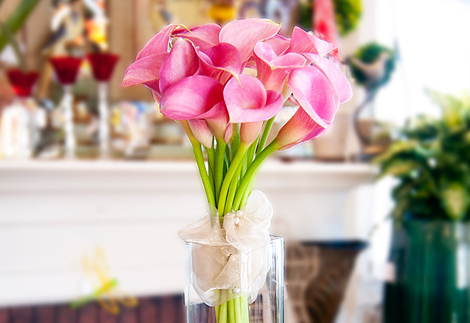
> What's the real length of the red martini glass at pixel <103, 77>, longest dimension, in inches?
9.7 inches, roughly.
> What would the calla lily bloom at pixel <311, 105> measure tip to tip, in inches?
Best guess, 3.5 inches.
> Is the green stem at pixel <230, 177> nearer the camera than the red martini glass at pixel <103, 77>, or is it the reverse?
The green stem sits closer.
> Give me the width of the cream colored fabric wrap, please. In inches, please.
3.5 inches
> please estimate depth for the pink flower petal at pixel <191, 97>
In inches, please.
Close to 23.8 inches.
